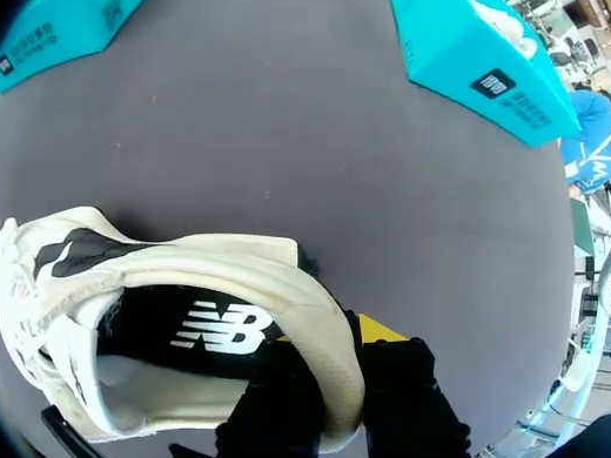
straight-line distance the teal box @ (479, 48) to the spot at (538, 96):
14.7 cm
closer to camera (the teal box @ (479, 48) vs the spot at (395, 39)):
The teal box @ (479, 48)
the spot at (316, 35) / the spot at (190, 154) distance:
20.7 cm
depth at the spot at (455, 58):
19.8 cm
the spot at (190, 154) range from camera:
19.3 cm
the spot at (455, 58) to the spot at (394, 147) straight line:
14.3 cm
estimated 3D distance, the spot at (391, 281) to the spot at (395, 39):
34.0 cm
camera-to-spot at (391, 281) distance:
22.5 cm
